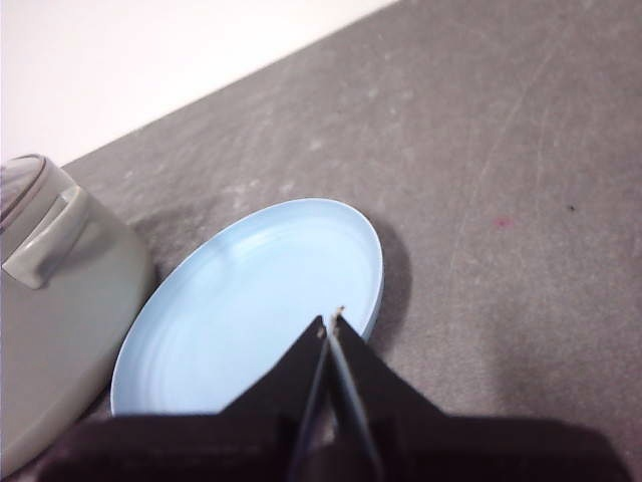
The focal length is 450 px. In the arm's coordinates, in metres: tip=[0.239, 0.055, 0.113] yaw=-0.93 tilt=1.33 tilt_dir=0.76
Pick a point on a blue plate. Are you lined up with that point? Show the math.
Blue plate: pixel (232, 312)
Where the gripper would land if it went straight down: below the image
Gap right in the image ~ -0.124 m
Gap up in the image ~ 0.142 m
Image right, in the arm's axes = (cos(yaw), sin(yaw)) = (cos(-0.93), sin(-0.93)) = (0.598, -0.802)
Image up, in the arm's axes = (-sin(yaw), cos(yaw)) = (0.802, 0.598)
Move = gap right * image right + gap up * image up = -0.124 * (0.598, -0.802) + 0.142 * (0.802, 0.598) = (0.040, 0.184) m
Goal = tip + move = (0.239, 0.055) + (0.040, 0.184) = (0.279, 0.239) m
Distance to move = sqrt(0.040**2 + 0.184**2) = 0.188 m
Lined up (within 0.02 m)? 0.188 >= 0.02, so no
